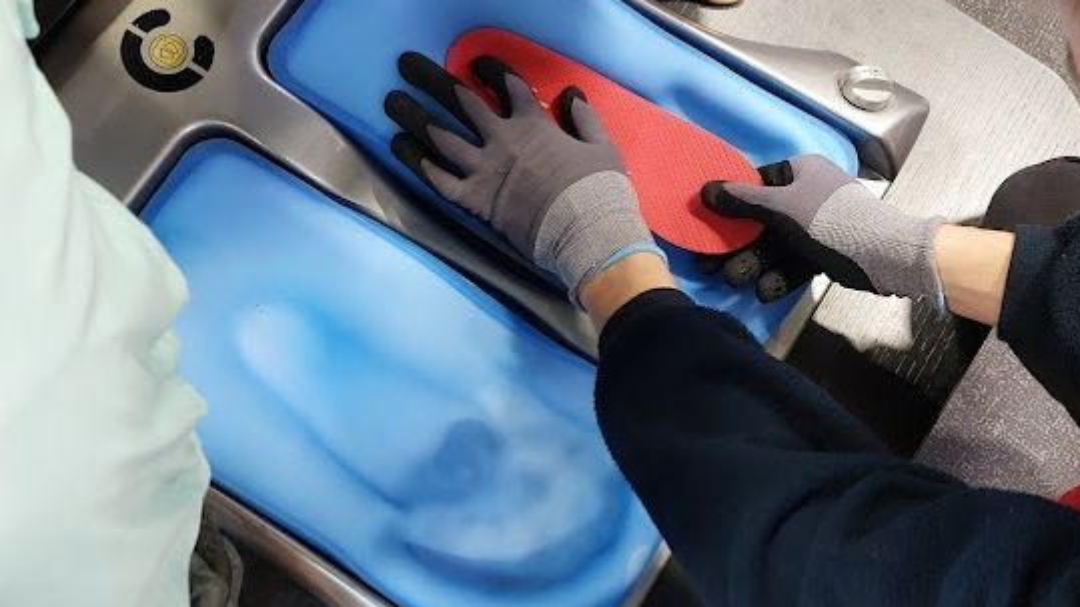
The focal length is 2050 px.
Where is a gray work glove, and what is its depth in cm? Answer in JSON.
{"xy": [523, 167], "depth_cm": 141.1}
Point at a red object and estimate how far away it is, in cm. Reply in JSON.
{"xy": [636, 135], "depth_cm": 147.3}
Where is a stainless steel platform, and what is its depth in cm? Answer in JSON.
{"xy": [221, 83], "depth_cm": 147.2}
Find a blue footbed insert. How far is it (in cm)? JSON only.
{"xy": [540, 1], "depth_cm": 150.4}
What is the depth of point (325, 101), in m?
1.466
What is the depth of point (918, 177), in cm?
165.0
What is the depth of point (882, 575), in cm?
110.9
